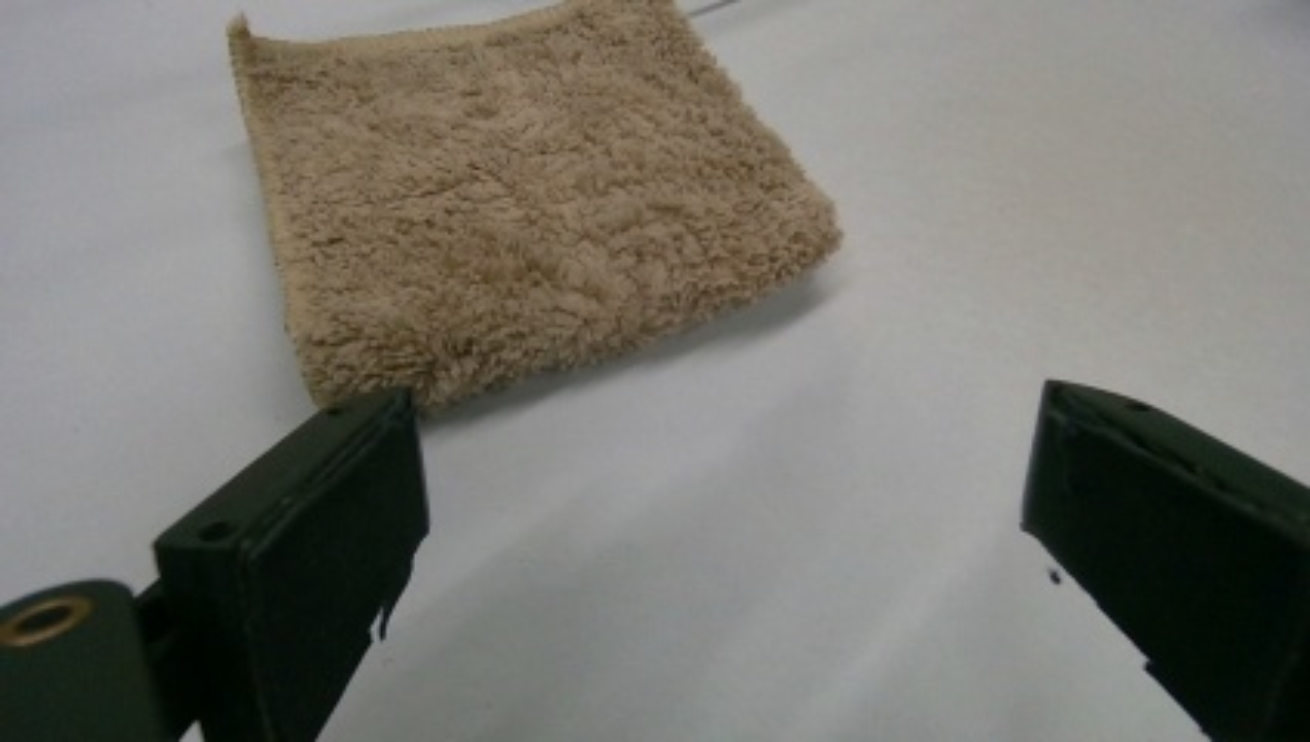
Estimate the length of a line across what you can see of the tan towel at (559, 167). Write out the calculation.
Physical span ≈ 12.6 cm
Edge pixels: (270, 228), (760, 126)
Span in the image = √((760 − 270)² + (228 − 126)²) = 501 px
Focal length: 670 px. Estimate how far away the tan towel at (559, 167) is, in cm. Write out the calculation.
Depth = focal length × physical span ÷ span in the image = 670 × 12.6 ÷ 501 = 16.9 cm
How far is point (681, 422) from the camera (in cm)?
15.2
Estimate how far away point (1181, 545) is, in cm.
6.8
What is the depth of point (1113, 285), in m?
0.189
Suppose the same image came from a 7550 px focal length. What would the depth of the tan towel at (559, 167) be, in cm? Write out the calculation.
Depth = focal length × physical span ÷ span in the image = 7550 × 12.6 ÷ 501 = 189.9 cm
